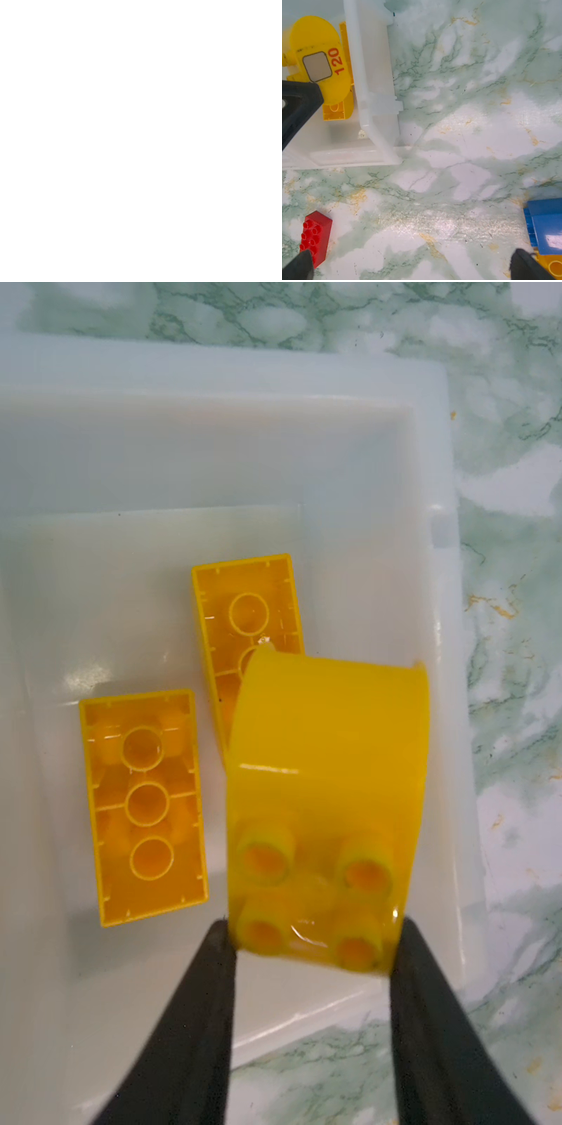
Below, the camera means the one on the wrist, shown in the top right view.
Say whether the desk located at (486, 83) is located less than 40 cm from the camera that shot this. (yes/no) yes
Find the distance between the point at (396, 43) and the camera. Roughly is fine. 24 cm
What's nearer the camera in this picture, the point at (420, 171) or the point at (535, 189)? the point at (535, 189)
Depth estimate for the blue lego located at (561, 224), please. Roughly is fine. 18 cm
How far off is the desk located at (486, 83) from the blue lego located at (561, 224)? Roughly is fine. 13 cm
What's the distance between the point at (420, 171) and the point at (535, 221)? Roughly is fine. 12 cm
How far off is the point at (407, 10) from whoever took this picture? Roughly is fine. 23 cm
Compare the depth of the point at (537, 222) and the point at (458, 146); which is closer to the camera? the point at (537, 222)
